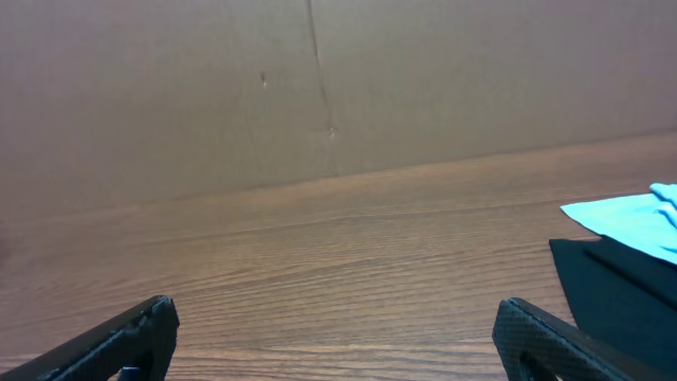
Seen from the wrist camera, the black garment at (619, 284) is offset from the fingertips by 0.249 m right.
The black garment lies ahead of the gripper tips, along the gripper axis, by 0.168 m.
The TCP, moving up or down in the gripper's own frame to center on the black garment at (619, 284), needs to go 0.130 m down.
